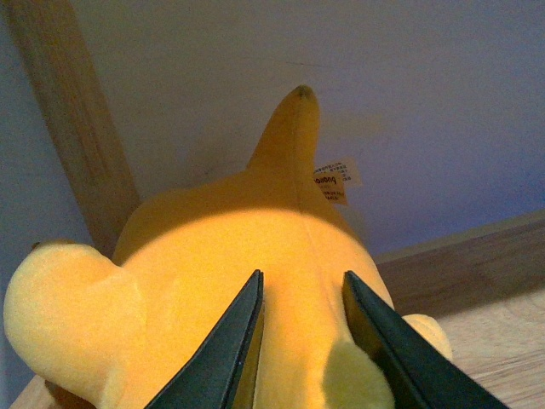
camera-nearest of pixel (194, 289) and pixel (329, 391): pixel (329, 391)
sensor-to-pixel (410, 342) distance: 6.9 cm
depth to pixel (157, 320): 11.0 cm
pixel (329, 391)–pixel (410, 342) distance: 1.9 cm
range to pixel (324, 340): 8.1 cm
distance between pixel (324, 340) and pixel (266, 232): 4.9 cm
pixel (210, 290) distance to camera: 11.2 cm
